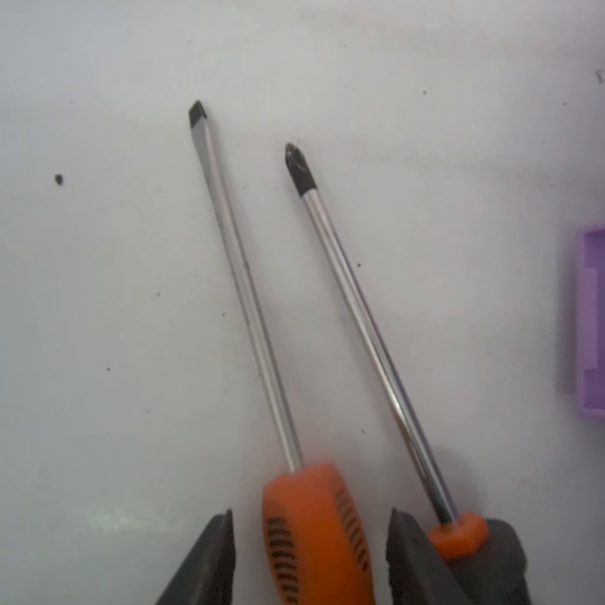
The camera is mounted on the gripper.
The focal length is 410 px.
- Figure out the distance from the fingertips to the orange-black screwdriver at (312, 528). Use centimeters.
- about 1.1 centimeters
